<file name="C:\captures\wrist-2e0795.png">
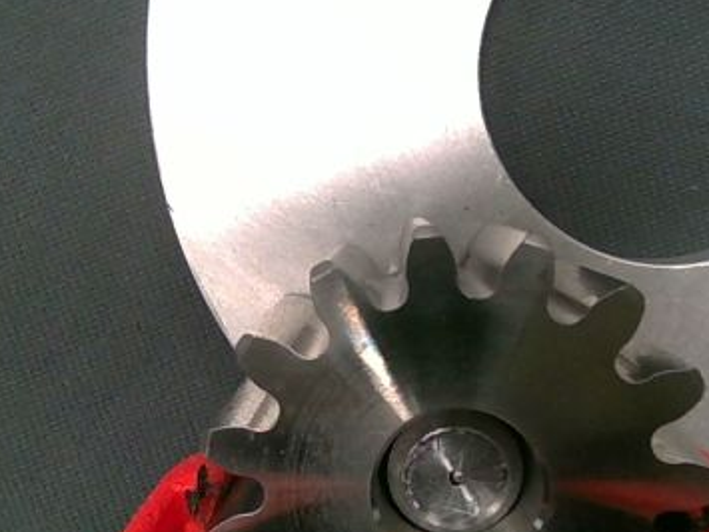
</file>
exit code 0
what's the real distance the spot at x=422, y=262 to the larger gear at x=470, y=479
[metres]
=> 0.02 meters.
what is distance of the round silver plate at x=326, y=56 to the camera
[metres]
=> 0.10 meters.
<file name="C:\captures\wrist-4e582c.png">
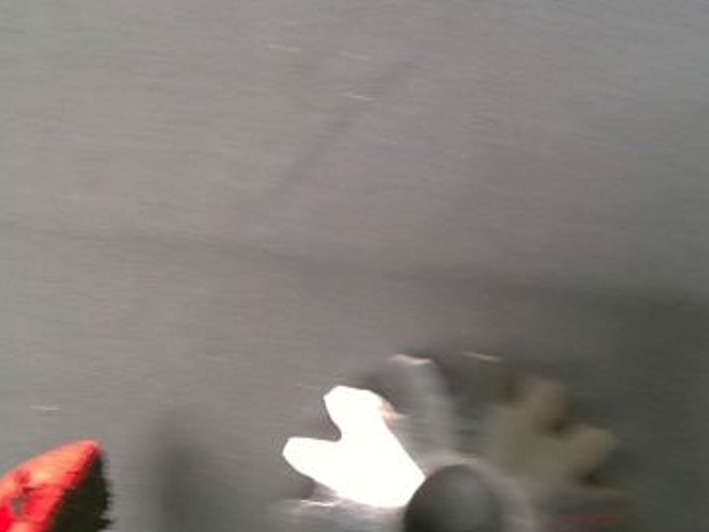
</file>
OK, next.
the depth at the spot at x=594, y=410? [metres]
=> 0.11 meters.
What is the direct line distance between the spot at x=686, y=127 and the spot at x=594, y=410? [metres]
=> 0.05 meters.
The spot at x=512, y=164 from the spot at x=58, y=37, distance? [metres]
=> 0.07 meters.
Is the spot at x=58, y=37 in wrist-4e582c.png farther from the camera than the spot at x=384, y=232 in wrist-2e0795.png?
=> Yes.
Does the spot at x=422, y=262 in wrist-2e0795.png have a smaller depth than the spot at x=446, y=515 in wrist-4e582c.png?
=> Yes.
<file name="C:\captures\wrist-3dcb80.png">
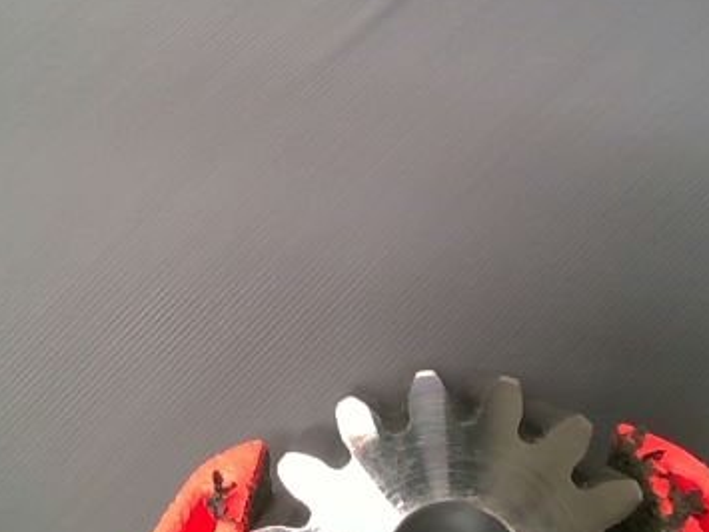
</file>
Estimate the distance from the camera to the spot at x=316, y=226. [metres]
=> 0.11 meters.
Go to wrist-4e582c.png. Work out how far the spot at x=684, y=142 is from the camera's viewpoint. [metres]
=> 0.12 meters.
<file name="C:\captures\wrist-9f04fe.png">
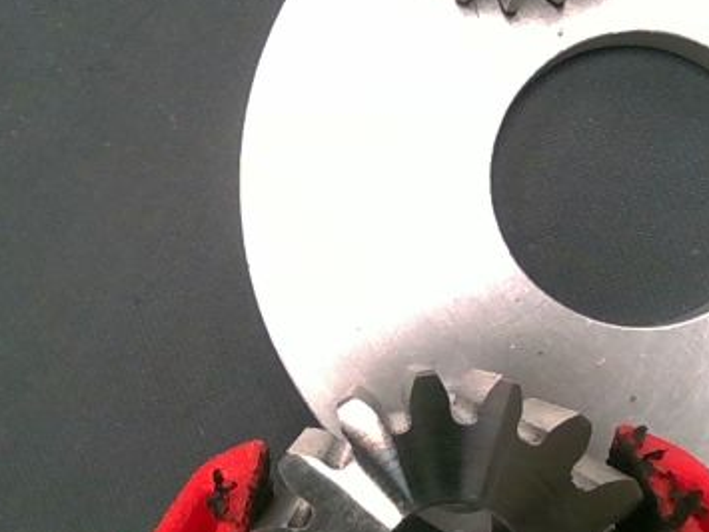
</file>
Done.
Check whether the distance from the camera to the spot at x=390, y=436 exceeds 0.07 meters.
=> Yes.
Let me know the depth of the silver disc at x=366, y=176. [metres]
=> 0.13 meters.
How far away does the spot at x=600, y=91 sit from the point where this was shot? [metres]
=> 0.14 meters.
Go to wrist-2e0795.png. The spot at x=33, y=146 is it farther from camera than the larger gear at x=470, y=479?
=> Yes.
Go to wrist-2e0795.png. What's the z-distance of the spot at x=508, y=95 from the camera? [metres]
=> 0.11 meters.
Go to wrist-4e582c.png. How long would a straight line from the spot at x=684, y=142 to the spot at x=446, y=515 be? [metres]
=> 0.07 meters.
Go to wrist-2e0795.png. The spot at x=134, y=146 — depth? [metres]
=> 0.11 meters.
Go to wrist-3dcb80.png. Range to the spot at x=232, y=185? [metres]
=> 0.11 meters.
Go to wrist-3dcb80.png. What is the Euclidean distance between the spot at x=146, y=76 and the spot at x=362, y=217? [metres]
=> 0.04 meters.
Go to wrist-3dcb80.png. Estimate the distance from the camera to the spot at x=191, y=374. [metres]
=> 0.11 meters.
